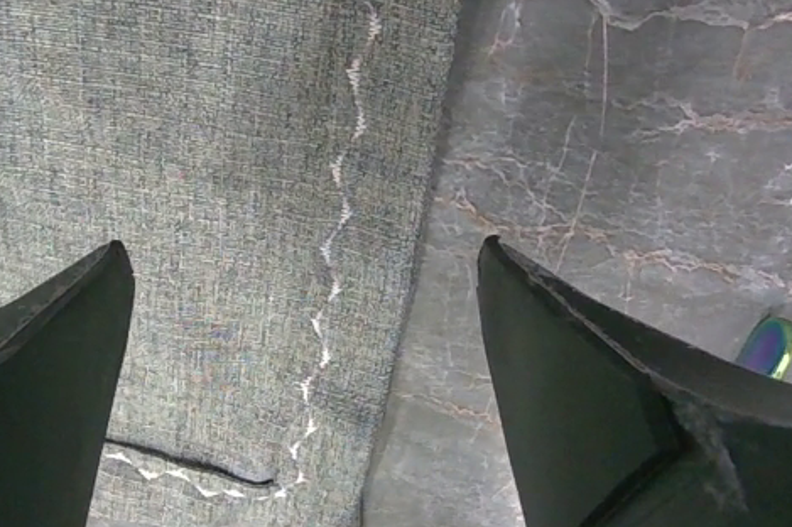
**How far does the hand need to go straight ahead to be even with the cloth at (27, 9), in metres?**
0.051 m

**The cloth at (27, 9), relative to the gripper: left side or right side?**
left

